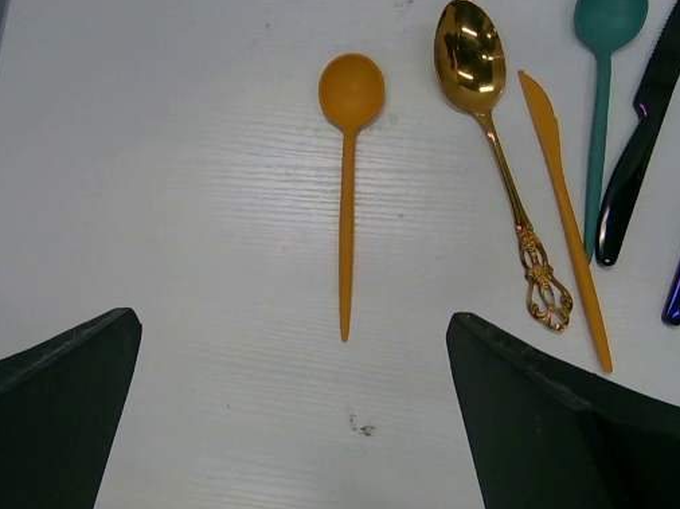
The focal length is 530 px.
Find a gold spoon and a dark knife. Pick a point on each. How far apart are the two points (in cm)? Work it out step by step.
Gold spoon: pixel (468, 46), depth ≈ 30.7 cm
Dark knife: pixel (653, 96), depth ≈ 31.1 cm
Difference across the image ≈ 11.6 cm
Depth difference = 31.1 - 30.7 = 0.4 cm
Total distance = sqrt(difference across the image^2 + depth difference^2) = sqrt(11.6^2 + 0.4^2) = 11.6 cm
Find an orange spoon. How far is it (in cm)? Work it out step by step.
Location: (351, 82)
Opposite edges: (351, 54), (351, 309)
Apparent size = 309 - 54 = 255 px
True size ≈ 15.7 cm
Depth = focal length * true size / apparent size = 530 * 15.7 / 255 = 32.6 cm
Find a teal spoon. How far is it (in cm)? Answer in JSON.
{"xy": [610, 11], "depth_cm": 31.1}
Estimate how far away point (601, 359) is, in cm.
29.6
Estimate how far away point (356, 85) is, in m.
0.323
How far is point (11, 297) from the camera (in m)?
0.346
